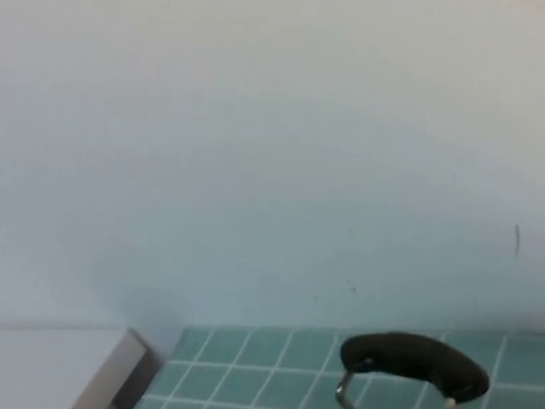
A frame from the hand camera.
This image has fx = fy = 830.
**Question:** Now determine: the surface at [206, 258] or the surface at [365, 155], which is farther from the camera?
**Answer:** The surface at [206, 258]

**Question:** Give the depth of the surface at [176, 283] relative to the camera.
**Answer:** 70.7 cm

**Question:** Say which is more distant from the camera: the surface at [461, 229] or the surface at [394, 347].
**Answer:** The surface at [461, 229]

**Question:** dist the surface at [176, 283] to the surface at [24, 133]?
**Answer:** 17.2 cm

